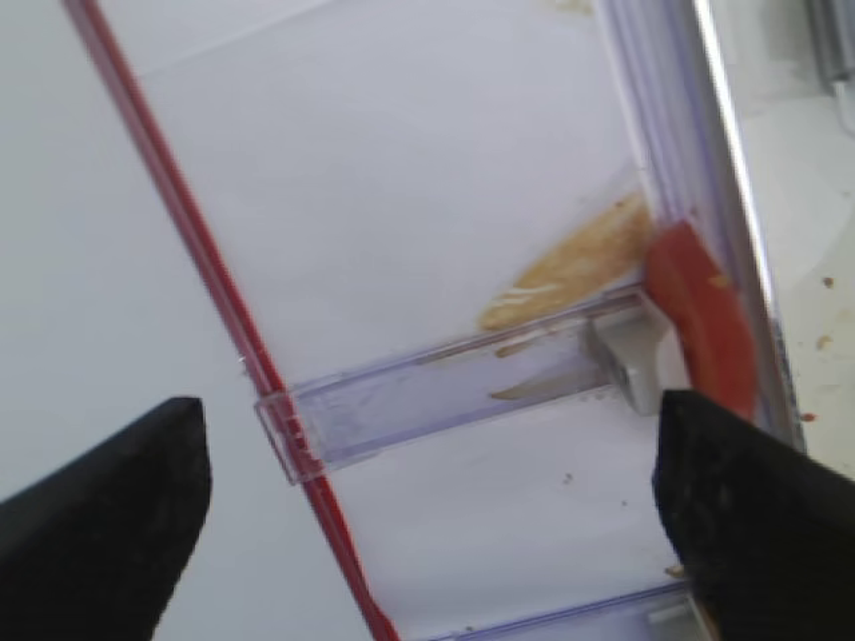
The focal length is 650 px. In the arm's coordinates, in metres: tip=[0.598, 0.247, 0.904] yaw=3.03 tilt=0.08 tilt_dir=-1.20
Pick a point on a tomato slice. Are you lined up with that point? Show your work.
Tomato slice: at (684, 281)
Going straight down, the gripper lands at: (440, 260)
Gap right in the image: about 0.074 m
Gap up in the image: about 0.006 m, ignoring height (the point only appears below the landing spot because of the viewpoint)
Image right, in the arm's axes = (cos(yaw), sin(yaw)) = (cos(3.03), sin(3.03)) = (-0.994, 0.111)
Image up, in the arm's axes = (-sin(yaw), cos(yaw)) = (-0.111, -0.994)
Move = gap right * image right + gap up * image up = 0.074 * (-0.994, 0.111) + 0.006 * (-0.111, -0.994) = (-0.074, 0.002) m
New position = tip + move = (0.598, 0.247) + (-0.074, 0.002) = (0.524, 0.249) m
Distance to move = sqrt((-0.074)^2 + 0.002^2) = 0.074 m
Lined up (within 0.02 m)? 0.074 >= 0.02, so no
